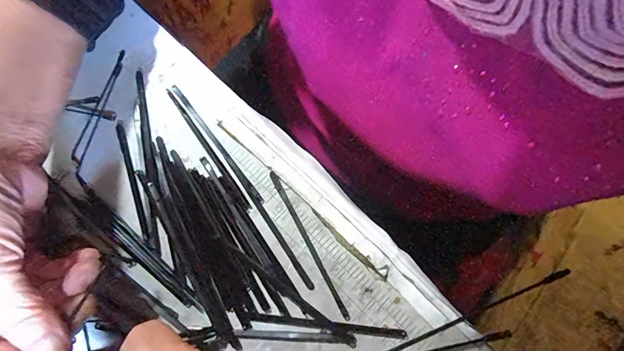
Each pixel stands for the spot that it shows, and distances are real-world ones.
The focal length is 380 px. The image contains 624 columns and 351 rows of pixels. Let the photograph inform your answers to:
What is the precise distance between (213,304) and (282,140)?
11.0cm

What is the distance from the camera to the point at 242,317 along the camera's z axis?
228 millimetres

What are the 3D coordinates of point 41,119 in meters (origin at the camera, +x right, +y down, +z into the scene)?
(-0.145, -0.030, 0.207)

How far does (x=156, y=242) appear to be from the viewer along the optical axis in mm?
237

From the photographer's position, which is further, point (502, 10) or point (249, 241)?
point (249, 241)

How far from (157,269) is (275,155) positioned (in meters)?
0.101

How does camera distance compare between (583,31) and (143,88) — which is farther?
(143,88)

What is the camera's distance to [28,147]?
0.197 m

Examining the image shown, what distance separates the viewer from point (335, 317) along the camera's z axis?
22.9 centimetres

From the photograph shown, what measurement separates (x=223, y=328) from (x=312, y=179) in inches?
4.11

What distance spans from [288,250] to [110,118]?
14.9cm

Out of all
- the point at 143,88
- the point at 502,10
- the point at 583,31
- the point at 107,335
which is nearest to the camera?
the point at 583,31

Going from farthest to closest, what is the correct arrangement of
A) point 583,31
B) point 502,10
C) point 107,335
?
point 107,335
point 502,10
point 583,31

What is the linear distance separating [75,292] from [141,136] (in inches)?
4.13

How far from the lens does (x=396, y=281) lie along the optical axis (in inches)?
9.11

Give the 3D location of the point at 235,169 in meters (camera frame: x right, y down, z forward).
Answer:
(-0.050, -0.004, 0.251)

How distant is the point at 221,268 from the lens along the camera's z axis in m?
0.234

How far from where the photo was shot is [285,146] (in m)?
0.253

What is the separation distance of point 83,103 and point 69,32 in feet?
0.168

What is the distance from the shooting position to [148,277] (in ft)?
0.765

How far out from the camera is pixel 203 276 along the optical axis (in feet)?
0.763

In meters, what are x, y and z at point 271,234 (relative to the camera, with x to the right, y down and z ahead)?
(-0.025, 0.037, 0.241)

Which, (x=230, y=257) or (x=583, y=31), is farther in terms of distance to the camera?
(x=230, y=257)
